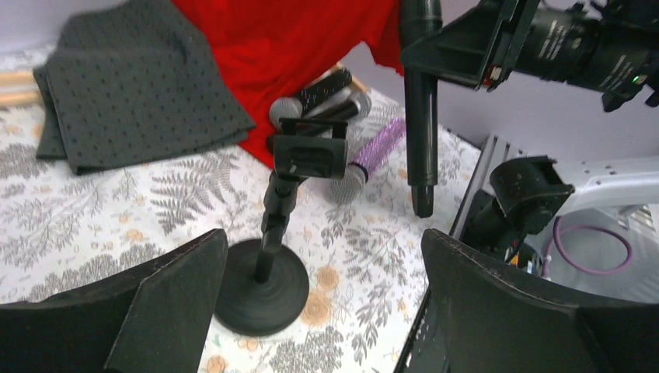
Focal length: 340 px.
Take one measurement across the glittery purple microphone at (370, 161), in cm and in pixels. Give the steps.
True size ≈ 3.8 cm
Opposite edges: (359, 151), (377, 168)
Apparent size = √((377 - 359)² + (168 - 151)²) = 25 px
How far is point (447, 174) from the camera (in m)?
0.608
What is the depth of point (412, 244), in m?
0.479
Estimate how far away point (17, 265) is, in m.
0.325
